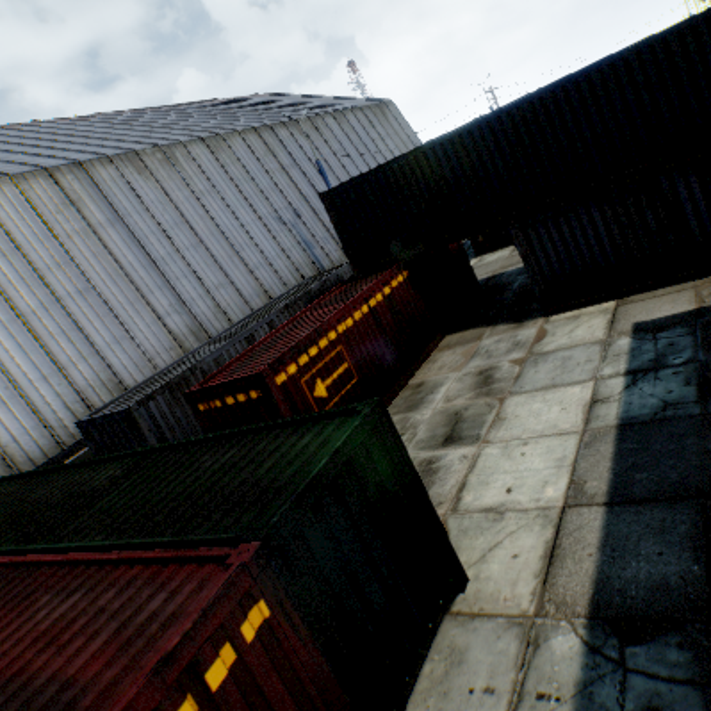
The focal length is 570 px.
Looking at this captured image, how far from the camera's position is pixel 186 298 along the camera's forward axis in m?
24.6

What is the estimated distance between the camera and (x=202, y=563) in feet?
19.7

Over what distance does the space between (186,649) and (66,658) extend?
1499 mm

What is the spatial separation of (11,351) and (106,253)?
5.45m

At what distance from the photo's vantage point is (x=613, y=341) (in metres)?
13.0

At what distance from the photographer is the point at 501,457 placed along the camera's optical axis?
10829 mm

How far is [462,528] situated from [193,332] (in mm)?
17389

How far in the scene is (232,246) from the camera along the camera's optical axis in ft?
90.3

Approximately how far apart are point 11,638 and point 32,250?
58.8 feet

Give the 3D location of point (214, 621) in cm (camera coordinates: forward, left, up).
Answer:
(507, 115, -215)

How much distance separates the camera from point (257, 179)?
30.8 metres

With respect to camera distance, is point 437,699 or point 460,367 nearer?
point 437,699

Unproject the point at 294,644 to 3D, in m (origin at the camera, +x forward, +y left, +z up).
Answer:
(5.66, 0.54, -2.63)

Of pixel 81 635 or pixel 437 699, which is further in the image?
pixel 437 699

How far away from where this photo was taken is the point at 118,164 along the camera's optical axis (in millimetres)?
24921

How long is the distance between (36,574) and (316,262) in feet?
81.6

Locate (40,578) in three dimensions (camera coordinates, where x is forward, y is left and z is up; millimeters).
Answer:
(7698, 3886, -2698)

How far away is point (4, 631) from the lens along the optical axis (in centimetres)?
670

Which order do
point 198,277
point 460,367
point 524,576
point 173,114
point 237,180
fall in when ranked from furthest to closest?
point 173,114
point 237,180
point 198,277
point 460,367
point 524,576

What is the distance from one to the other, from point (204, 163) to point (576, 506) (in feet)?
84.3

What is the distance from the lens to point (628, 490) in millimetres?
8410

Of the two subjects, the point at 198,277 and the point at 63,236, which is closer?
the point at 63,236

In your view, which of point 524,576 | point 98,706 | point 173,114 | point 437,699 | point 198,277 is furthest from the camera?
point 173,114
